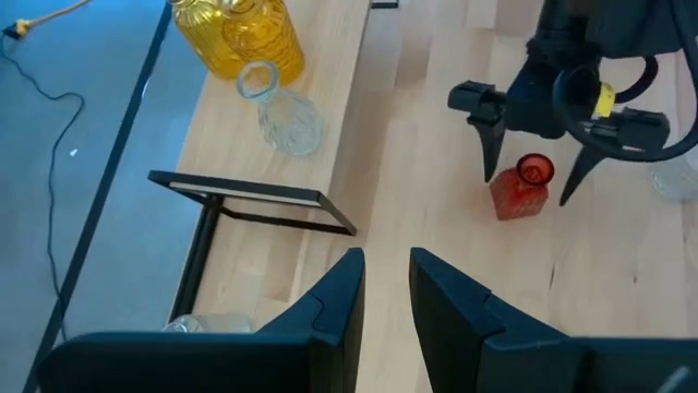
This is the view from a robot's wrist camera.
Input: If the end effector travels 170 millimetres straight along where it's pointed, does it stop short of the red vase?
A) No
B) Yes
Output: B
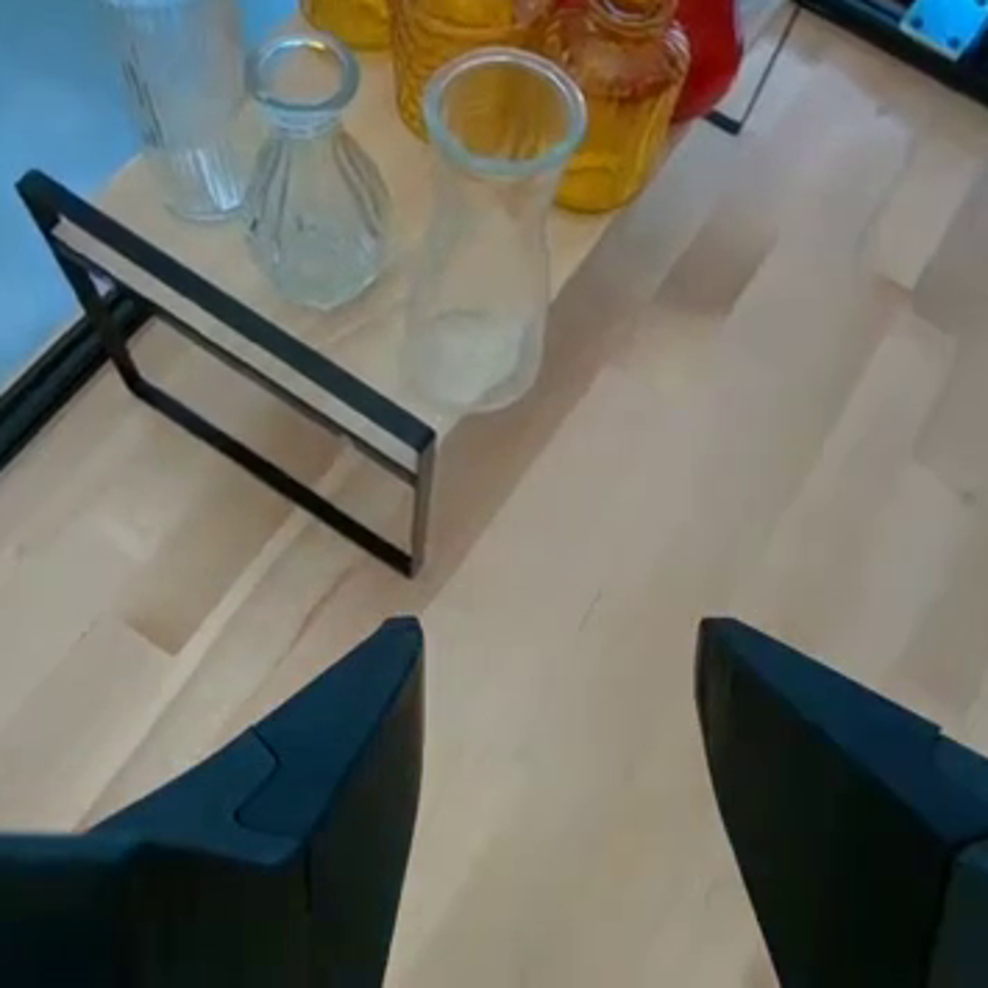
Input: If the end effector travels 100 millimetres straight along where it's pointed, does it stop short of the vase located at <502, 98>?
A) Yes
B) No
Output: A
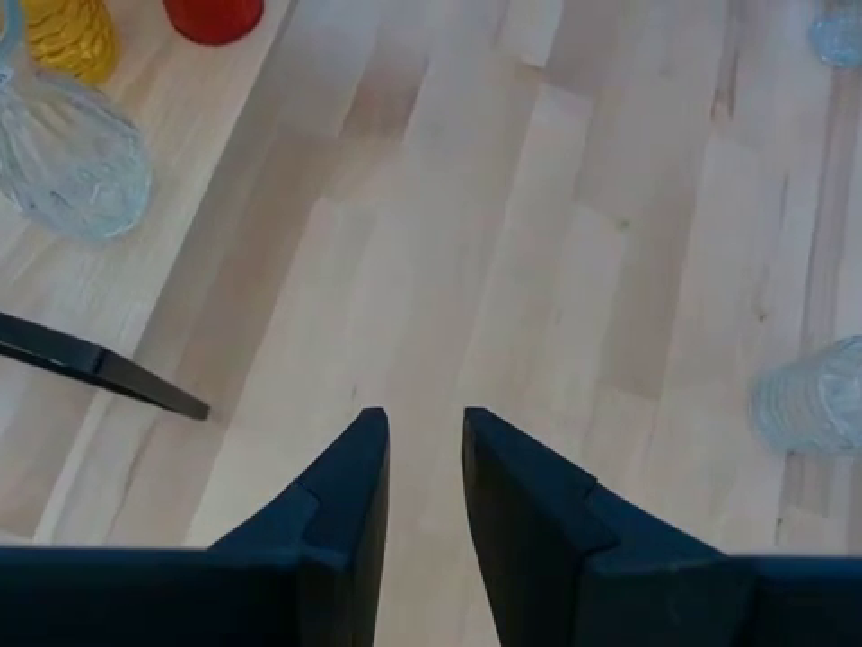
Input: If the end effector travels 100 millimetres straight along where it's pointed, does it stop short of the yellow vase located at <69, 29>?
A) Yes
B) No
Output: A
